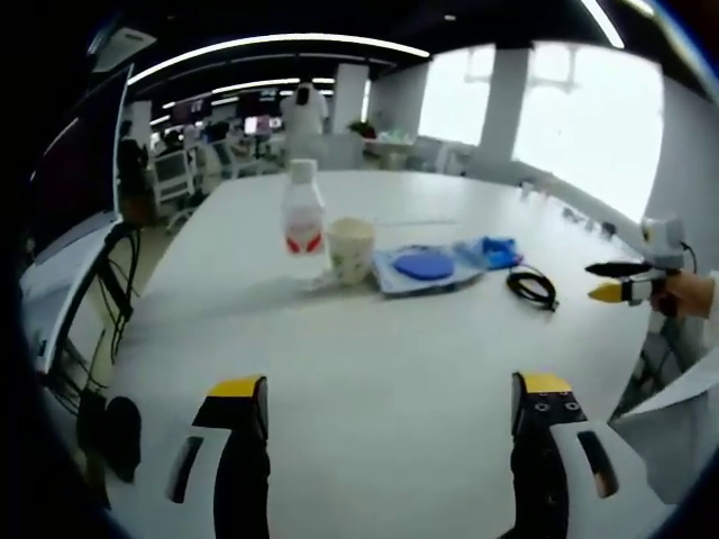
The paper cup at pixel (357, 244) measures 0.06 meters across.
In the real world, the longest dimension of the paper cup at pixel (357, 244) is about 0.10 meters.
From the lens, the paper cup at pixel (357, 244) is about 0.31 meters away.
